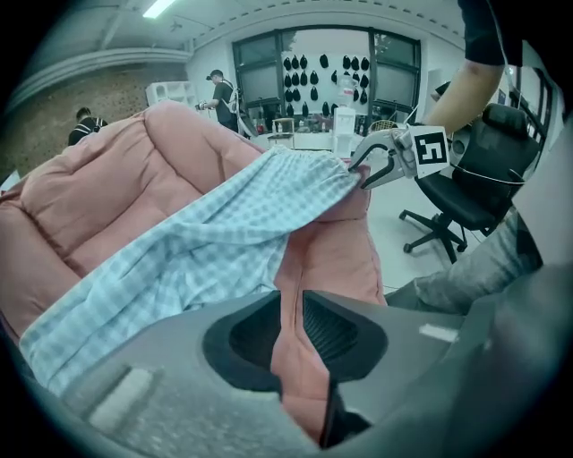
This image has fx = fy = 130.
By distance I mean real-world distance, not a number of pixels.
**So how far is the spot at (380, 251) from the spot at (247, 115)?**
about 344.6 cm

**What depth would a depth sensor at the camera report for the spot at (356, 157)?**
about 25.0 cm

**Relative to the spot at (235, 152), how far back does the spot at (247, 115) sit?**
about 213.9 cm

